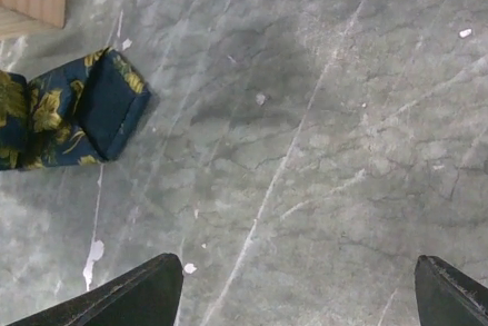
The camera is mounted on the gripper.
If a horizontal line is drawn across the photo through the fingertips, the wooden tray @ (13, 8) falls above it.
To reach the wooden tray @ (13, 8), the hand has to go left.
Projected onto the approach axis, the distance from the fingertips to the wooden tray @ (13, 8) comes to 8 in.
